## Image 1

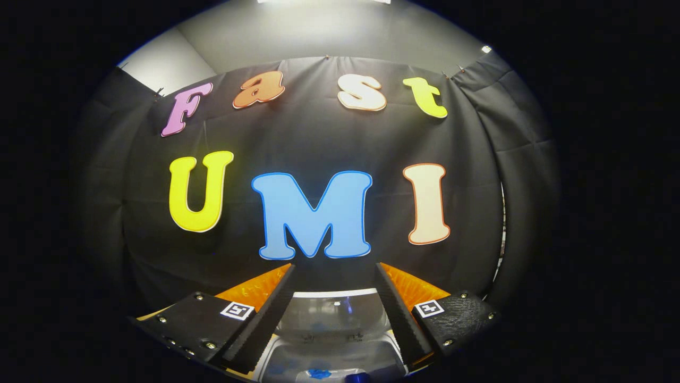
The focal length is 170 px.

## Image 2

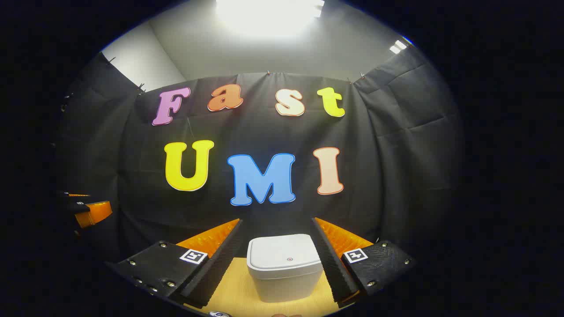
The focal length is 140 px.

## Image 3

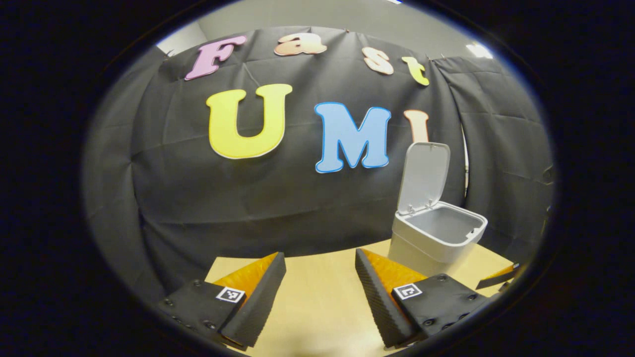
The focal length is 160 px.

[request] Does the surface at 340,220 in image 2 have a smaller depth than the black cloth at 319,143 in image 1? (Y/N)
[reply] N
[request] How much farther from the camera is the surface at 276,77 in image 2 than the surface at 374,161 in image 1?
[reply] 372 mm
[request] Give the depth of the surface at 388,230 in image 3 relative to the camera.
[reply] 785 mm
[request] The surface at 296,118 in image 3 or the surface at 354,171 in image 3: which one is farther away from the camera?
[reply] The surface at 354,171 in image 3
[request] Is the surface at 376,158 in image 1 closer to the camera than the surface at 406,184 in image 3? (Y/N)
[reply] N
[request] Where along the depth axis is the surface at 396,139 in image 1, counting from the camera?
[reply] 541 mm
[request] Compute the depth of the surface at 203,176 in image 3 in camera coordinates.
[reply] 511 mm
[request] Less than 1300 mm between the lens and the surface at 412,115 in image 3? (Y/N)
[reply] Y
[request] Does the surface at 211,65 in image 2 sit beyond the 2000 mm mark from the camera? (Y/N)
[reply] N
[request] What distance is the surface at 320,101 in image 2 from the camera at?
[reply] 912 mm
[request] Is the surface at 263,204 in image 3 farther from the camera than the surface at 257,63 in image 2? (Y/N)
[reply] N
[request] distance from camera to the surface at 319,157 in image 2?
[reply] 800 mm
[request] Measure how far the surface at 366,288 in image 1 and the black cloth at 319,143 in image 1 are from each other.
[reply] 540 mm
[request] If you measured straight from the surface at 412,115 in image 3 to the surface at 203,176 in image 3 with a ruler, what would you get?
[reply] 1021 mm
